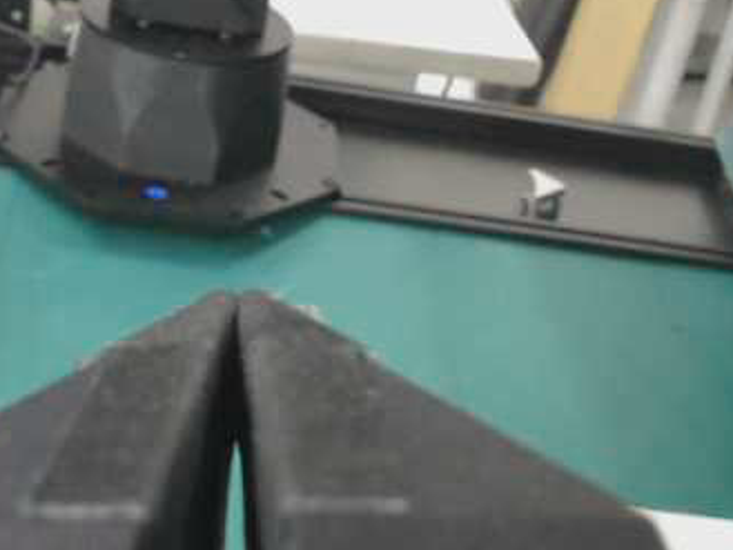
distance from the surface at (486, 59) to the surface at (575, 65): 156.0 centimetres
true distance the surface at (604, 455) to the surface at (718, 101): 243.9 centimetres
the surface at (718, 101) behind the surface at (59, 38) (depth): 204.3 centimetres
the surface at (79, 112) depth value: 79.5 centimetres
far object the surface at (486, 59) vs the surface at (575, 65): the surface at (575, 65)
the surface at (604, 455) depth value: 68.0 centimetres
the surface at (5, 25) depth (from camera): 95.7 centimetres
